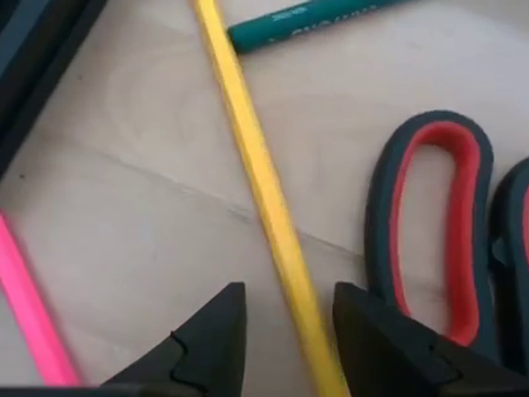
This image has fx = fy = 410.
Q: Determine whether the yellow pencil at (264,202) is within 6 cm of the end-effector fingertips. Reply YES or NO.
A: YES.
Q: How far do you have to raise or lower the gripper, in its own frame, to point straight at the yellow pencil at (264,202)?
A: Up 2.4 cm.
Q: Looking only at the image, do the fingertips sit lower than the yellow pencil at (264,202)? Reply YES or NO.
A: YES.
